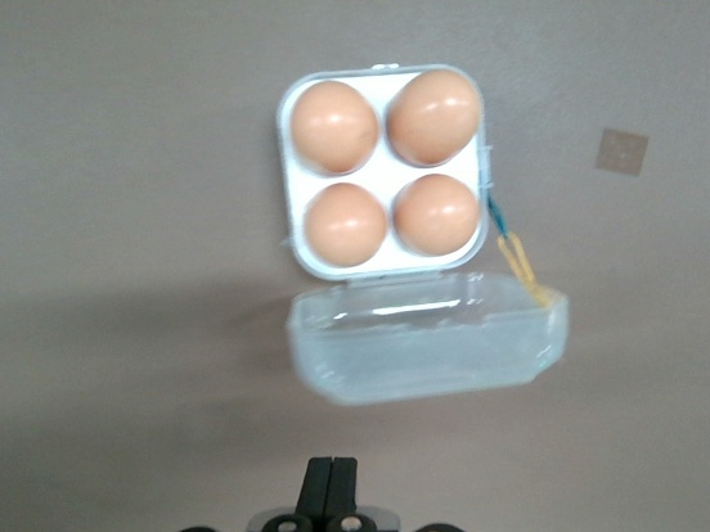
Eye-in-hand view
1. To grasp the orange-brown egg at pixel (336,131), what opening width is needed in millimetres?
about 41 mm
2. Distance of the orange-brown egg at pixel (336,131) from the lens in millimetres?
about 220 mm
